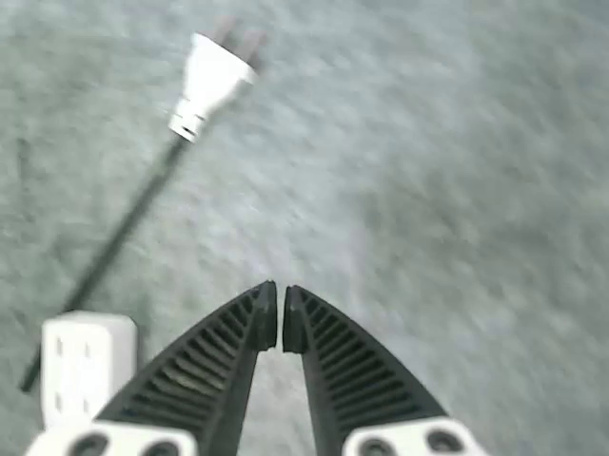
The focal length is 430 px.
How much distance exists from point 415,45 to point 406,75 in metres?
0.013

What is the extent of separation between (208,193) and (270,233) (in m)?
0.032

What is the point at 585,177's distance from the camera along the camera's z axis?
0.165 meters

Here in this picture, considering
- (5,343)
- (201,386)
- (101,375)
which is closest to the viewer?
(201,386)

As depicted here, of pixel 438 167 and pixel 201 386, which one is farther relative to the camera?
pixel 438 167

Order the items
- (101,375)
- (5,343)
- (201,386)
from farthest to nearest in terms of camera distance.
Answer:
1. (5,343)
2. (101,375)
3. (201,386)

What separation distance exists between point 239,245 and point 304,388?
0.065 metres

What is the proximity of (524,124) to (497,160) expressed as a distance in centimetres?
1.7

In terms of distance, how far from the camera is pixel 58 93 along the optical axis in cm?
19.1

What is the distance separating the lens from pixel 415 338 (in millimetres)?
173

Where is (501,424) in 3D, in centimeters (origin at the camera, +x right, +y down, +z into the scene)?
(7.4, 7.7, 16.9)

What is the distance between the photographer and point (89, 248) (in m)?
0.189

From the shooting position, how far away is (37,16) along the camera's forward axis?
193 millimetres

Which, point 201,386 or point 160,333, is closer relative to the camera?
point 201,386

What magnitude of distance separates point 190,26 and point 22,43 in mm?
80

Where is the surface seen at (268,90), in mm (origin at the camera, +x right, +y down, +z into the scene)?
(-19, -58, 180)

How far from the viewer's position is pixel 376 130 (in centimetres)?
17.5

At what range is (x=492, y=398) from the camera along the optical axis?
0.169 m

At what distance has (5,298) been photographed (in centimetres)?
19.4

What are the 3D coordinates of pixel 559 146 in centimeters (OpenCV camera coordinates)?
(9.5, -3.2, 16.7)

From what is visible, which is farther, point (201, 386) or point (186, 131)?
point (186, 131)

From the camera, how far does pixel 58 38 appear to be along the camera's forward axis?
19.2 centimetres

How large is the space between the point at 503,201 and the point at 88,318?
0.175 meters
